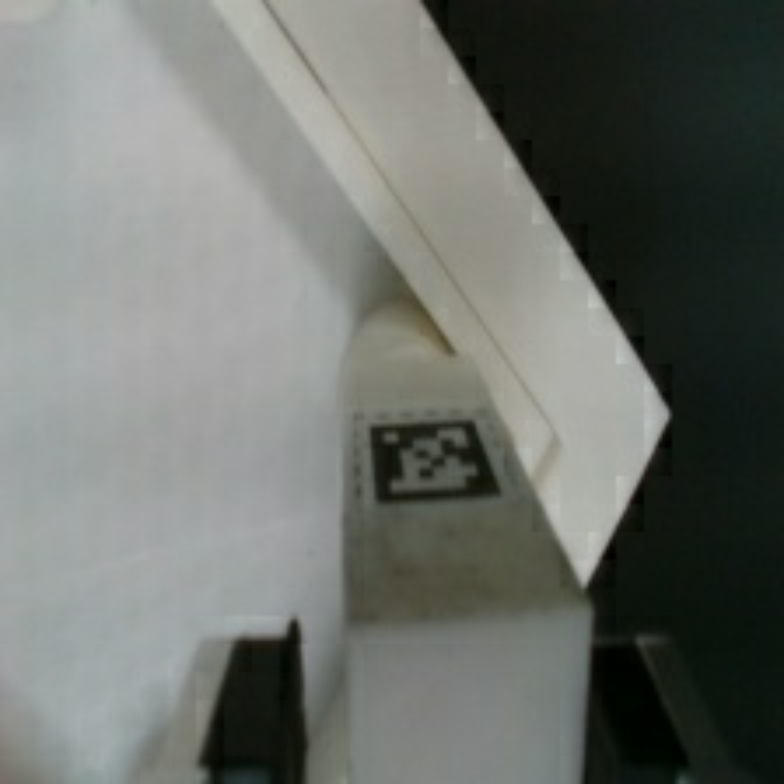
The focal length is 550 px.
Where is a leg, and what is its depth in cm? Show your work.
Pixel: (439, 561)
Endpoints: (344, 547), (558, 547)
Size in pixels = 558 - 344 = 214 px
True size ≈ 2.9 cm
Distance = focal length × true size / size in pixels = 550 × 2.9 / 214 = 7.5 cm
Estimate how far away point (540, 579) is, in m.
0.070
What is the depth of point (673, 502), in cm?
17.6
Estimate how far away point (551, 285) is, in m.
0.130
